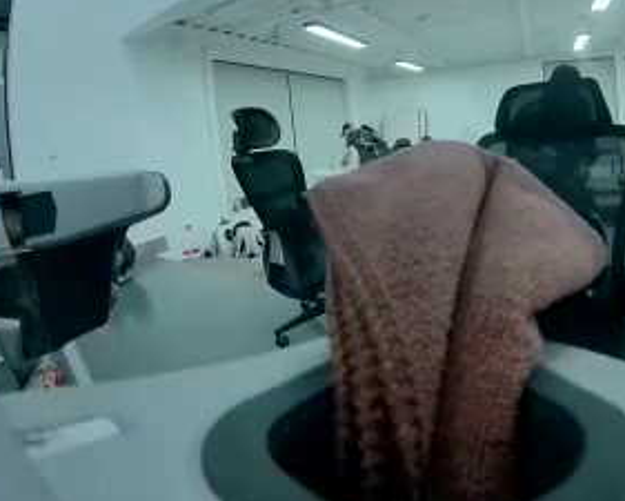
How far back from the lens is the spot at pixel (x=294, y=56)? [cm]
518.5
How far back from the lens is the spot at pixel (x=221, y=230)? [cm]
434.3
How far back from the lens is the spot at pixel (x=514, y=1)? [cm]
270.8
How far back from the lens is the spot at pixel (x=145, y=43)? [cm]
345.2
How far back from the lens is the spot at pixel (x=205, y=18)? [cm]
350.3
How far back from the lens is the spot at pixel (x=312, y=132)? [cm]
564.5
